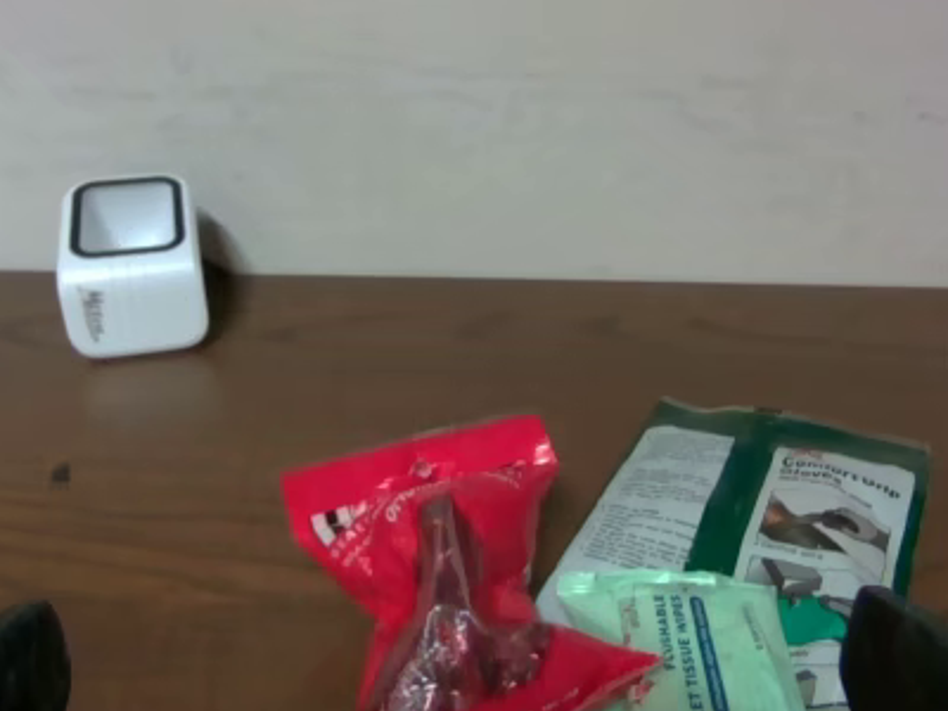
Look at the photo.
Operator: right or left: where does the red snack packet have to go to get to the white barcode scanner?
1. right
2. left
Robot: 2. left
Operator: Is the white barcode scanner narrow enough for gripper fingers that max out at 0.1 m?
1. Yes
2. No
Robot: 1. Yes
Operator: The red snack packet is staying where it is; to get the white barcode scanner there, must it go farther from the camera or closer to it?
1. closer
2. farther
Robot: 1. closer
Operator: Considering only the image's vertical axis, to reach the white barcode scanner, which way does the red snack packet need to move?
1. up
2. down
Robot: 1. up
